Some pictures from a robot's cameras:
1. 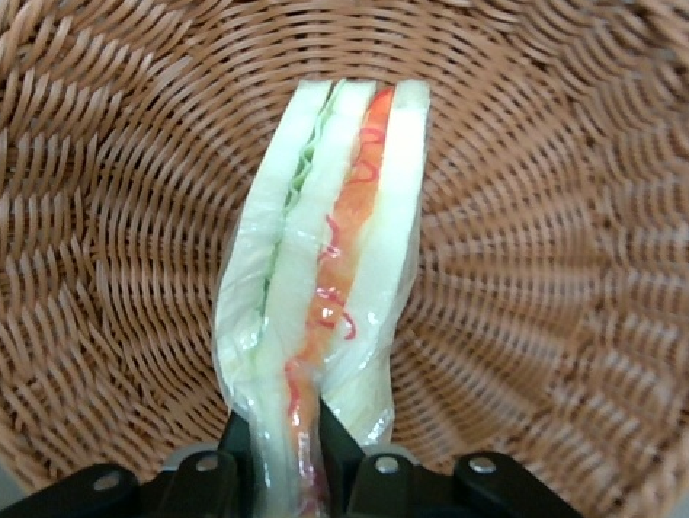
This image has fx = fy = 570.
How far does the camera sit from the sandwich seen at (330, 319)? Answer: ~5.8in
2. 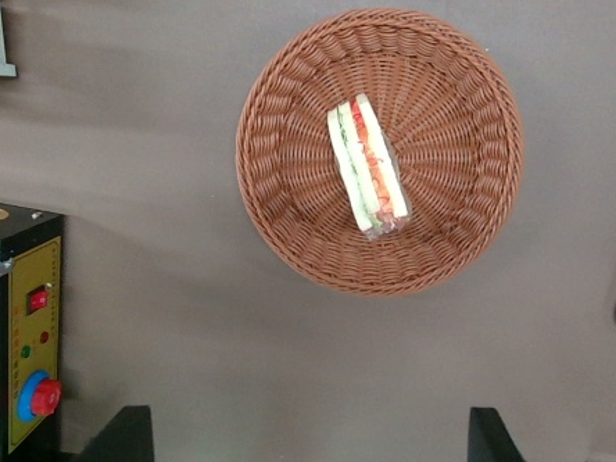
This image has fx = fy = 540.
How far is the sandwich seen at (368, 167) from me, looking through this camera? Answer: ~20.1in
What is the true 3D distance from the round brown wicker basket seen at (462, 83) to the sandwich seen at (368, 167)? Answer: ~5.7in
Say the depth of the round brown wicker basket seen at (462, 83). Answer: ~21.7in
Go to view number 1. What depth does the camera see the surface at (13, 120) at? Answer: ~7.7in
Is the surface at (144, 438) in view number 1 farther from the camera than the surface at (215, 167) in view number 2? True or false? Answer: false
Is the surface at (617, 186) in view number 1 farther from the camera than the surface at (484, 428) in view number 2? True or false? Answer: true
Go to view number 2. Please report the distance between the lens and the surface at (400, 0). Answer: ~22.1in
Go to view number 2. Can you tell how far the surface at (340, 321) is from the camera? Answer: ~25.9in
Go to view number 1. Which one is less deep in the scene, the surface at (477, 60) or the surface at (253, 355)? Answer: the surface at (253, 355)
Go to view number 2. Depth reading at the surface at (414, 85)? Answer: ~22.4in
